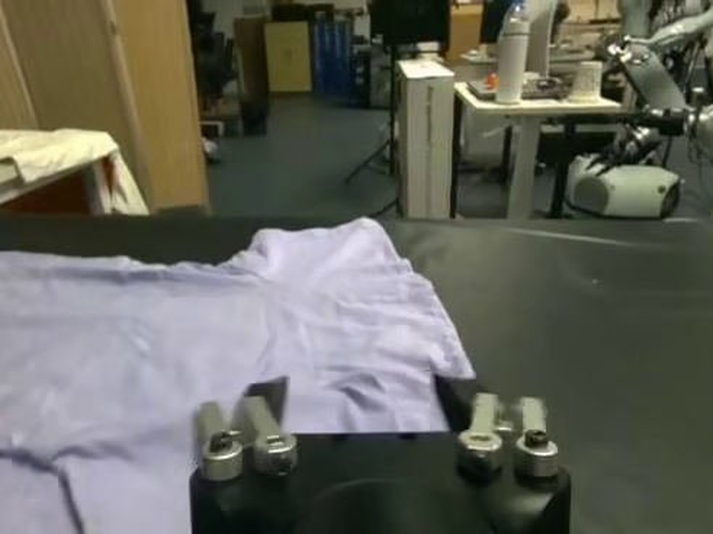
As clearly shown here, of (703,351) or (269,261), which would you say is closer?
(703,351)

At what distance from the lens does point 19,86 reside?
205.2 centimetres

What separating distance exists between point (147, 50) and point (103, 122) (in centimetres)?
41.2

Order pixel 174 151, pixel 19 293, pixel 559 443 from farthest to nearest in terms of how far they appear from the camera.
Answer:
pixel 174 151, pixel 19 293, pixel 559 443

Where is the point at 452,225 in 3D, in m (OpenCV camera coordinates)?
(0.108, -0.047, 0.548)

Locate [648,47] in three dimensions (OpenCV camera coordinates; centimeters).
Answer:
(131.5, -99.2, 219.9)

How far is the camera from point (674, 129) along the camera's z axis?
134.1cm

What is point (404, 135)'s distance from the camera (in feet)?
4.184

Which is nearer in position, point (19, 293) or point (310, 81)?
point (19, 293)

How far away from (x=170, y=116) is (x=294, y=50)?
4.314m

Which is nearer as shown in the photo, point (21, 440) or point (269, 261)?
point (21, 440)

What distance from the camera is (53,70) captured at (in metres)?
2.012

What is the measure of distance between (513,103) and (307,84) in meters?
5.650

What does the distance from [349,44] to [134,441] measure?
6.460 metres

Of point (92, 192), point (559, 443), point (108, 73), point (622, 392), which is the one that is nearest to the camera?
point (559, 443)

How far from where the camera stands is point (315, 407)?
0.293 m

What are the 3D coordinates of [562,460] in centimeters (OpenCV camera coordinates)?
(11.1, 10.5, 25.9)

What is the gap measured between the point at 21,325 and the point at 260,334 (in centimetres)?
20.4

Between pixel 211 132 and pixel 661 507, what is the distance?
4.949 meters

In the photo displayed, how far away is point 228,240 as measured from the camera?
535 millimetres

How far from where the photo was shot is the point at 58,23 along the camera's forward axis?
1.922 metres

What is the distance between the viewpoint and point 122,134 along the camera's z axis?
6.863 feet

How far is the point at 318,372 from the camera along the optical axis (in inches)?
12.76
